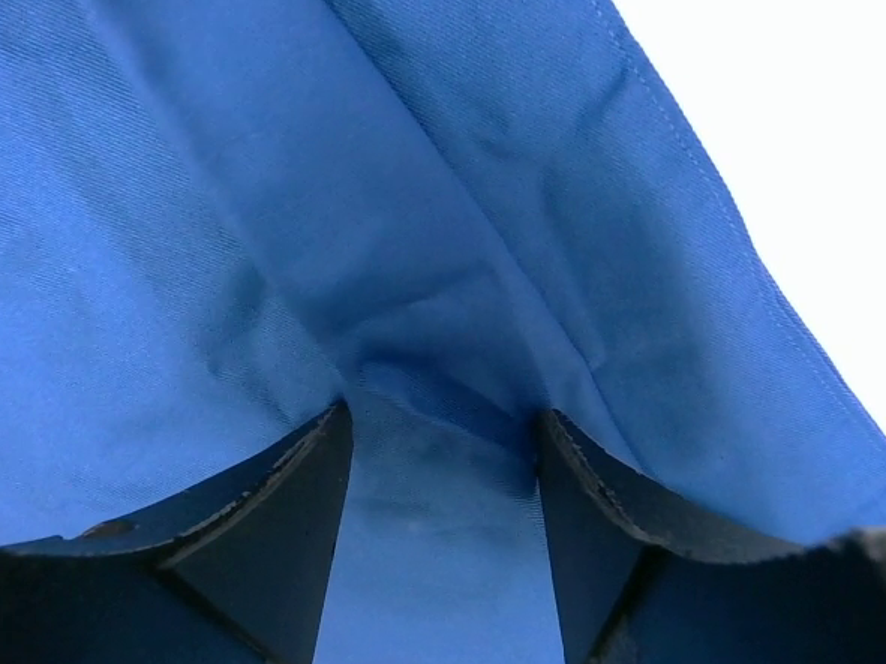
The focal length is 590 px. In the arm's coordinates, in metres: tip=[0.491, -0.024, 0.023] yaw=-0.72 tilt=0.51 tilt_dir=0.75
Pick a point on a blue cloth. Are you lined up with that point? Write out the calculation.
Blue cloth: pixel (435, 206)
Going straight down, the gripper lands at: (444, 419)
Offset right in the image: about -0.001 m
Offset up in the image: about 0.053 m
Image right, in the arm's axes = (cos(yaw), sin(yaw)) = (cos(-0.72), sin(-0.72)) = (0.752, -0.659)
Image up, in the arm's axes = (-sin(yaw), cos(yaw)) = (0.659, 0.752)
Move = offset right * image right + offset up * image up = -0.001 * (0.752, -0.659) + 0.053 * (0.659, 0.752) = (0.034, 0.041) m
Goal = tip + move = (0.491, -0.024) + (0.034, 0.041) = (0.525, 0.017) m
Length of the move = sqrt(0.034^2 + 0.041^2) = 0.053 m
Lined up (within 0.02 m)? 0.053 >= 0.02, so no
